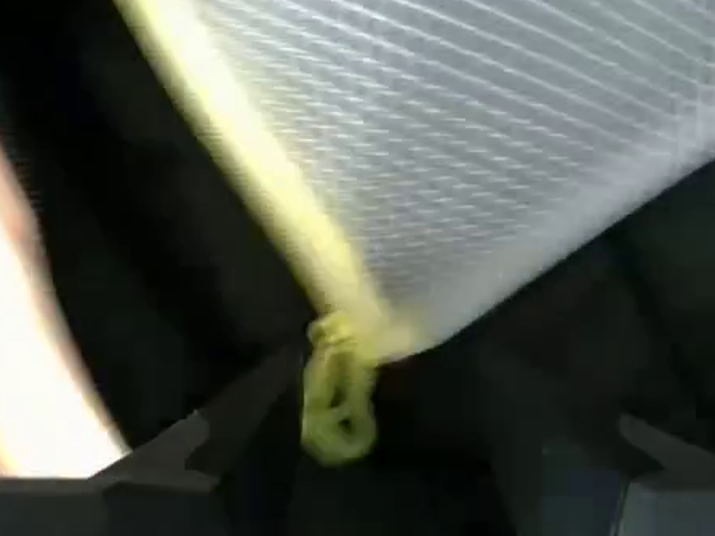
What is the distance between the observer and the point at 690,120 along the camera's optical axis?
124mm

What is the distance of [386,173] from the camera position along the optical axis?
122 millimetres

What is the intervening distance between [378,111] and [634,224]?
7.3 centimetres

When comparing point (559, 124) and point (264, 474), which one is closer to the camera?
point (264, 474)

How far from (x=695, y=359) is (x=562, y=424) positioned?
3.51 inches

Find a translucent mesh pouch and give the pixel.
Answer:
[498,128]

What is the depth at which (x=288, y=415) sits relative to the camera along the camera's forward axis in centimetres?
8.8

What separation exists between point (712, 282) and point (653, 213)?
0.90 inches

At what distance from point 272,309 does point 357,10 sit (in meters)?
0.08

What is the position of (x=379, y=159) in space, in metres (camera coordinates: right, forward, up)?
(0.005, 0.121, 0.025)

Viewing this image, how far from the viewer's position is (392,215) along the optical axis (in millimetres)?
125

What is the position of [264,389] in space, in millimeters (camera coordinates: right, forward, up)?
(-15, 82, -19)

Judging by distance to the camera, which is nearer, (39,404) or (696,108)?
(696,108)

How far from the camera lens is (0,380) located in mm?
252

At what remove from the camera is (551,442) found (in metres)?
0.07

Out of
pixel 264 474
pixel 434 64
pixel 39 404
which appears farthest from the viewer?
pixel 39 404

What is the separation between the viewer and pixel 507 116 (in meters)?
0.12

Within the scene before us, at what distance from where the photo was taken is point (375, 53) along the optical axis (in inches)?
4.51
